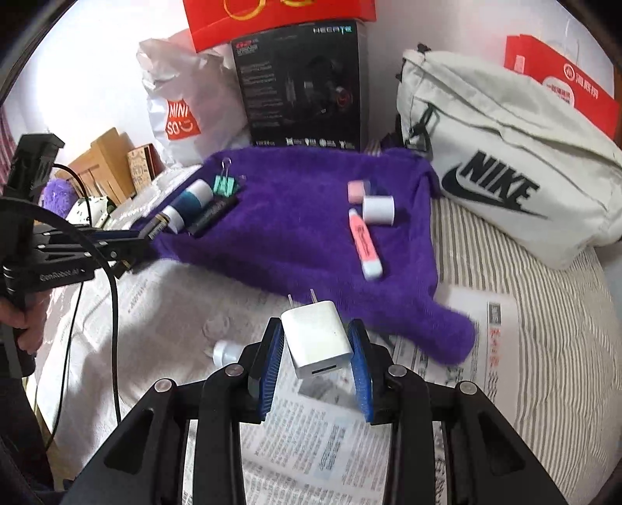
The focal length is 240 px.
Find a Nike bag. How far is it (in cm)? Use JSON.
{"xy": [502, 142], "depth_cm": 17.3}
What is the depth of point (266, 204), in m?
0.29
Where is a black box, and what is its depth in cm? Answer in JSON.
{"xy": [303, 76], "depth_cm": 28.3}
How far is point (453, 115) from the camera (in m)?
0.20
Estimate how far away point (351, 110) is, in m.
0.31
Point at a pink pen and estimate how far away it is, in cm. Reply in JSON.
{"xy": [370, 262], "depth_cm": 20.2}
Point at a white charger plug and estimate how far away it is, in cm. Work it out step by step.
Pixel: (318, 342)
Edge pixels: (286, 340), (342, 324)
Apparent size = √((342 − 286)² + (340 − 324)²) = 58 px
Actual size ≈ 2.6 cm
Distance from the camera = focal length × actual size / apparent size = 240 × 2.6 / 58 = 10.8 cm
